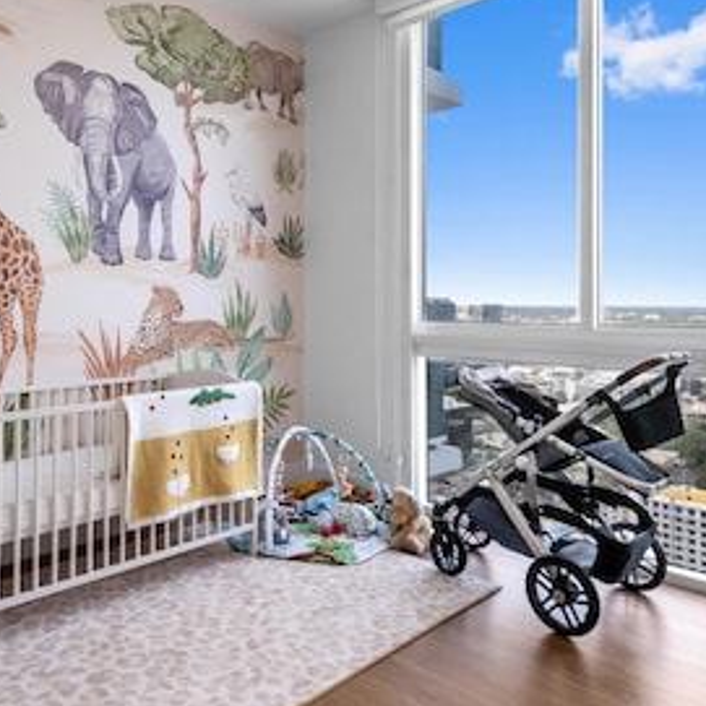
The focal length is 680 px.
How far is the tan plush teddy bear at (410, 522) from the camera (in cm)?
314.1
